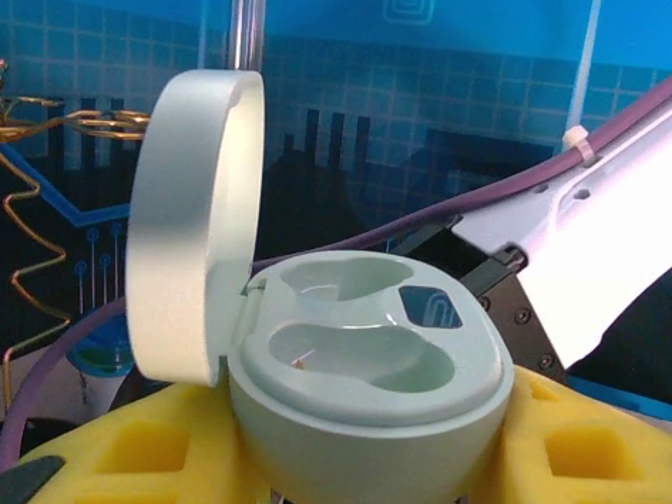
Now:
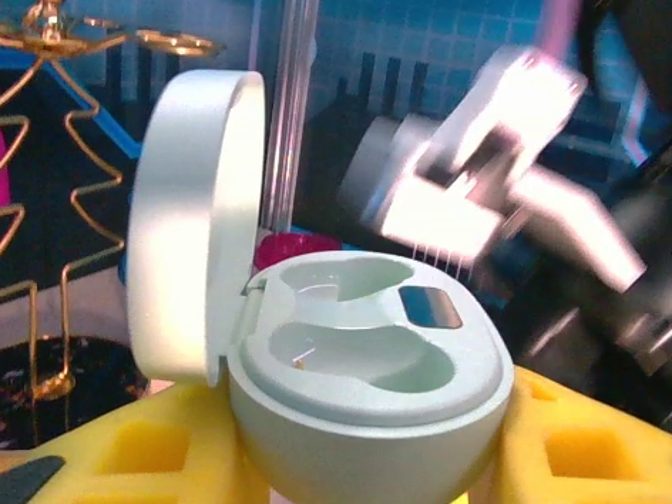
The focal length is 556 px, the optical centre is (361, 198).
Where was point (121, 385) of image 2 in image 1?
hidden
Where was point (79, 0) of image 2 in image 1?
[17, 77]
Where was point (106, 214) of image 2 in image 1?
[49, 292]
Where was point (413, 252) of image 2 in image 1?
hidden
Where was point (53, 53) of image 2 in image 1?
out of view
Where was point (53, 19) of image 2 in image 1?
out of view
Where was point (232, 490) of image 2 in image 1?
on the gripper
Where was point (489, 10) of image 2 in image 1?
[424, 65]
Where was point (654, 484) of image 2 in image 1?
on the gripper
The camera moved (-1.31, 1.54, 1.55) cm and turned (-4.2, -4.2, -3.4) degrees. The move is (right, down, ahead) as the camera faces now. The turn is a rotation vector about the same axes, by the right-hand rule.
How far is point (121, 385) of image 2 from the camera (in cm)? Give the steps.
In image 1: hidden, so can't triangulate
Depth ~ 45.6 cm
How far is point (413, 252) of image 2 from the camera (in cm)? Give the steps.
In image 1: hidden, so can't triangulate
Depth ~ 85.4 cm
